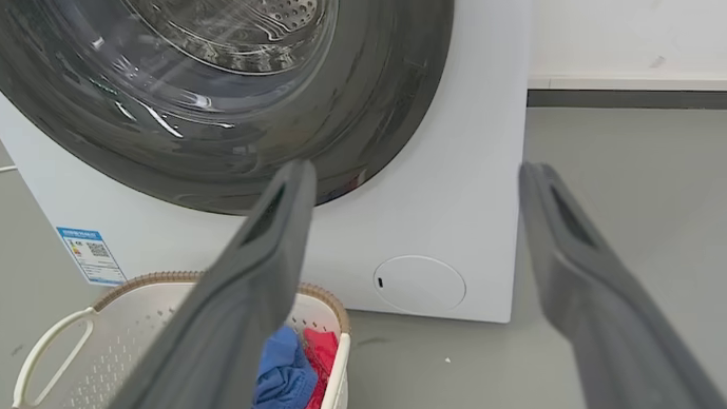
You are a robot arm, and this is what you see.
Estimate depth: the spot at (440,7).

364 mm, roughly.

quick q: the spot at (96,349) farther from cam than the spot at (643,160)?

no

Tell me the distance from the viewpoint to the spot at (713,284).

Estimated at 694 mm.

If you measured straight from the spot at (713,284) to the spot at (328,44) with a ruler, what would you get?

About 623 mm apart.

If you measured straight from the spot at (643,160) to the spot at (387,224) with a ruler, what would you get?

That's roughly 586 mm.

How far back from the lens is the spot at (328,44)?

446 mm.

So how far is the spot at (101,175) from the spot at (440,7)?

That's roughly 469 mm.

